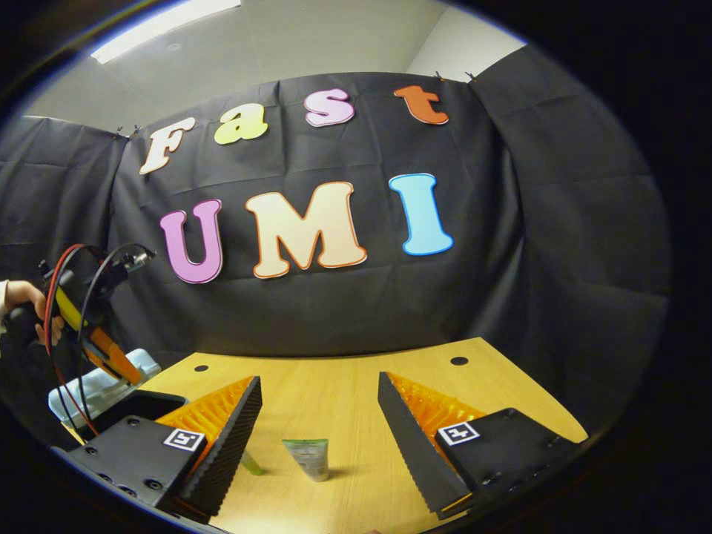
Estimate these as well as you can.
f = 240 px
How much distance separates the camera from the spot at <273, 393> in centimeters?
That's 53.0cm.
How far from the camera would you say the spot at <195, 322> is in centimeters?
That's 72.4cm.
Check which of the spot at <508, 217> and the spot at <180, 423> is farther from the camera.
Probably the spot at <508, 217>.
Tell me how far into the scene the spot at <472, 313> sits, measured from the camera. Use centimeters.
I'd say 76.5cm.
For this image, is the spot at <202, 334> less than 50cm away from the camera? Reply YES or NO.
NO
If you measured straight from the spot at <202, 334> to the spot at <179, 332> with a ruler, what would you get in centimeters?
12.2cm
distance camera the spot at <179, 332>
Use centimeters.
About 72.5cm.
